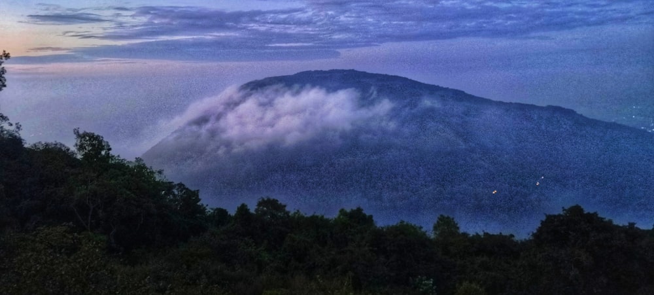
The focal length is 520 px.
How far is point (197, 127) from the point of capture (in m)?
76.1

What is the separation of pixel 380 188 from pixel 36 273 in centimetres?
5771

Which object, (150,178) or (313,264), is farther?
(150,178)

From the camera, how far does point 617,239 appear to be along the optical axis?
13484mm

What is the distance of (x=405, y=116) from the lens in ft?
255

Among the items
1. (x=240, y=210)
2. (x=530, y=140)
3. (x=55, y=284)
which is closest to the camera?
(x=55, y=284)

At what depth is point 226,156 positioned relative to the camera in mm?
69750

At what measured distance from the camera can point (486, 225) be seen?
56625 mm

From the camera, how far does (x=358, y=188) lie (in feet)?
209

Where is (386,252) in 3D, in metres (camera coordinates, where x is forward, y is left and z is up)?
(15.23, -1.75, -3.09)

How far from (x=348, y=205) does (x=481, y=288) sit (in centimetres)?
4803

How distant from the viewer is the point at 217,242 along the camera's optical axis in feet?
51.0

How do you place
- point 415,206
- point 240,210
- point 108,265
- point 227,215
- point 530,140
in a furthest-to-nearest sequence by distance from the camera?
point 530,140 → point 415,206 → point 227,215 → point 240,210 → point 108,265

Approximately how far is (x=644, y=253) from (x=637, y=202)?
57.6 metres

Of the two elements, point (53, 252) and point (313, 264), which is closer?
point (53, 252)

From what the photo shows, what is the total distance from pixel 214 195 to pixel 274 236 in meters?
42.9

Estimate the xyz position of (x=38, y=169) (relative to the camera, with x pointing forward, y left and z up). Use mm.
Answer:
(18891, 10499, -809)

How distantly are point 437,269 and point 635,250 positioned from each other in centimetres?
502

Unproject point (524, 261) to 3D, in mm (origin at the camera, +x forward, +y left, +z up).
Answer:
(14180, -5400, -3106)

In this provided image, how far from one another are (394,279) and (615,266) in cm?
566

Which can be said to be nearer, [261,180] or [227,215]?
[227,215]

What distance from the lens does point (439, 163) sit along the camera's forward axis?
224 ft

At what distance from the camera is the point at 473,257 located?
16453mm
